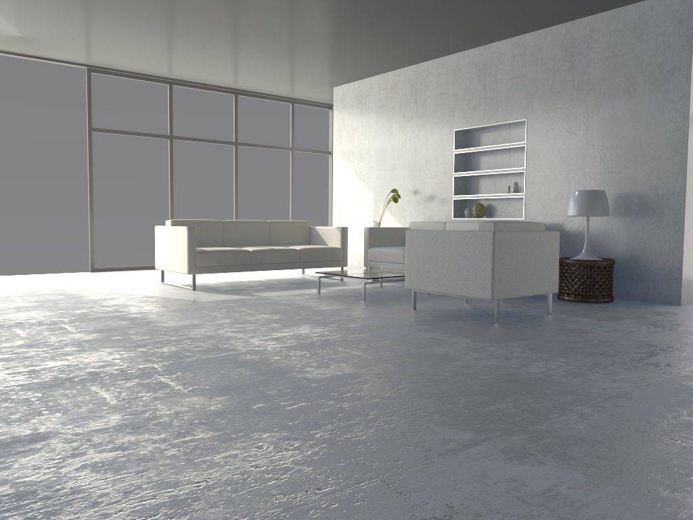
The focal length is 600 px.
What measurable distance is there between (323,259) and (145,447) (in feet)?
15.6

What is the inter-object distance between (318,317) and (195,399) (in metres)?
1.94

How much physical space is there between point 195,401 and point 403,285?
4.19 meters

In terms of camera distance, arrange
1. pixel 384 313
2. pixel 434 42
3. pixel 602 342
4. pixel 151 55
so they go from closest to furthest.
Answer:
pixel 602 342 → pixel 384 313 → pixel 434 42 → pixel 151 55

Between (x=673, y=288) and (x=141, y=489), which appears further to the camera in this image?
(x=673, y=288)

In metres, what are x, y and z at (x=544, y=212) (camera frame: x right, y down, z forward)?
(1.91, -0.45, 5.78)

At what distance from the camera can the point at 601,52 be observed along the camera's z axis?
529 centimetres

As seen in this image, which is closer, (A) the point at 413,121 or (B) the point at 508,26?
(B) the point at 508,26

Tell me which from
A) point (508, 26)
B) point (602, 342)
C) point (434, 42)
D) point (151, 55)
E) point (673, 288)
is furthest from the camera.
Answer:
point (151, 55)

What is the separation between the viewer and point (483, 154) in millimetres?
6590

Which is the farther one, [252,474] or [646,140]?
[646,140]

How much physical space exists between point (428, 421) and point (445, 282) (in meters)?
2.23

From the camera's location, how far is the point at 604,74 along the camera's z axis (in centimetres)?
527

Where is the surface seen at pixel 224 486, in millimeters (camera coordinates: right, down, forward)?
(-297, 551, 1460)

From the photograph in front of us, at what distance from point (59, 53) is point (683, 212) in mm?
6490

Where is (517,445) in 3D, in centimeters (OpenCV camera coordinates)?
(50, 54, 174)

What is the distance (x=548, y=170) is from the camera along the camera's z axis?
18.8ft

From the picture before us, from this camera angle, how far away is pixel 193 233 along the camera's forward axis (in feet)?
18.1

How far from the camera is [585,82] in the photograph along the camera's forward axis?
541 centimetres

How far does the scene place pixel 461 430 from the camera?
6.14 feet

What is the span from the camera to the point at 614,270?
5256mm

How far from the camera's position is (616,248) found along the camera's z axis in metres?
5.23

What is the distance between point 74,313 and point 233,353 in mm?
1812
